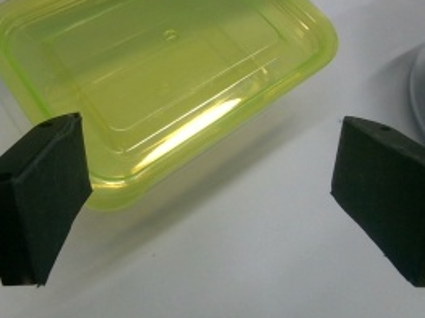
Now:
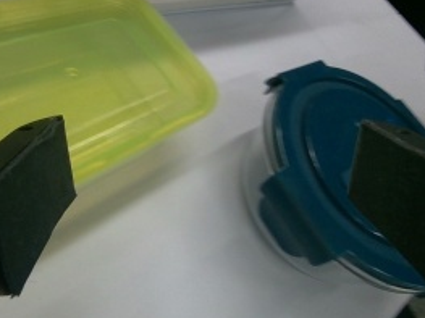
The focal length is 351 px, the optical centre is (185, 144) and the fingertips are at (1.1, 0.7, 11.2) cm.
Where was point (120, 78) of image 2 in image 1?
[220, 35]
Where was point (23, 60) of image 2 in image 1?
[119, 30]
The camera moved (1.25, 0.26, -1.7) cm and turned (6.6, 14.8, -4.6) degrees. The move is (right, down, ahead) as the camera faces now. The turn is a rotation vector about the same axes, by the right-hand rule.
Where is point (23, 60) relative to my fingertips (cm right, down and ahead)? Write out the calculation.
Match in image 1: (119, 30)
Lens distortion: small
Without the rotation = (119, 30) rotated by (-6.6, -14.8, 4.6) degrees = (31, 57)
Disparity in x = 31 - 23 = 8 px, too small to triangulate
Estimated depth ~ 21.7 cm
Right of the camera = (x - centre x) * depth / focal length = (23 - 185) * 21.7 / 351 = -10.0 cm
Down from the camera = (y - centre y) * depth / focal length = (60 - 144) * 21.7 / 351 = -5.2 cm
Offset = (right, down, depth) - fingertips = (-10.0, -5.2, 21.7) - (1.1, 0.7, 11.2) = (-11.1, -5.9, 10.5) cm
Between the fingers? no
